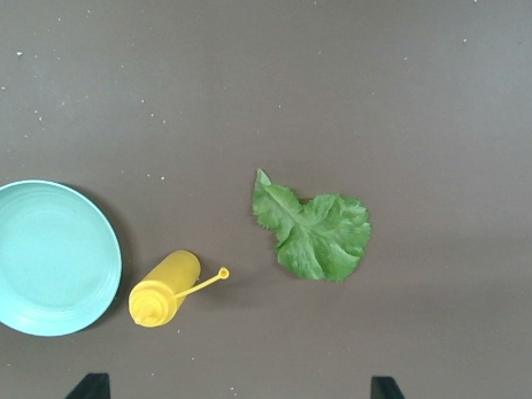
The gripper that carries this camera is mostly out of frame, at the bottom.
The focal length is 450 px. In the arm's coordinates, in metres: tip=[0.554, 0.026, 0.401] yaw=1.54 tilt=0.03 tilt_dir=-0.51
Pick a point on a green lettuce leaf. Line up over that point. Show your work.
Green lettuce leaf: at (323, 233)
Spot straight below the gripper: (266, 228)
Gap right in the picture ≈ 0.071 m
Gap up in the picture ≈ -0.007 m
Picture right, in the arm's axes = (cos(yaw), sin(yaw)) = (cos(1.54), sin(1.54)) = (0.031, 1.000)
Picture up, in the arm's axes = (-sin(yaw), cos(yaw)) = (-1.000, 0.031)
Move = gap right × picture right + gap up × picture up = 0.071 × (0.031, 1.000) + (-0.007) × (-1.000, 0.031) = (0.009, 0.071) m
Target = tip + move = (0.554, 0.026) + (0.009, 0.071) = (0.563, 0.097) m
Distance to move = √(0.009² + 0.071²) = 0.072 m
Already lined up (within 0.02 m)? 0.072 ≥ 0.02, so no
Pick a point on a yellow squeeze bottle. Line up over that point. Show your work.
Yellow squeeze bottle: at (157, 297)
Spot straight below the gripper: (266, 228)
Gap right in the picture ≈ -0.101 m
Gap up in the picture ≈ -0.043 m
Picture right, in the arm's axes = (cos(yaw), sin(yaw)) = (cos(1.54), sin(1.54)) = (0.031, 1.000)
Picture up, in the arm's axes = (-sin(yaw), cos(yaw)) = (-1.000, 0.031)
Move = gap right × picture right + gap up × picture up = -0.101 × (0.031, 1.000) + (-0.043) × (-1.000, 0.031) = (0.040, -0.102) m
Target = tip + move = (0.554, 0.026) + (0.040, -0.102) = (0.594, -0.076) m
Distance to move = √(0.040² + (-0.102)²) = 0.110 m
Already lined up (within 0.02 m)? 0.110 ≥ 0.02, so no
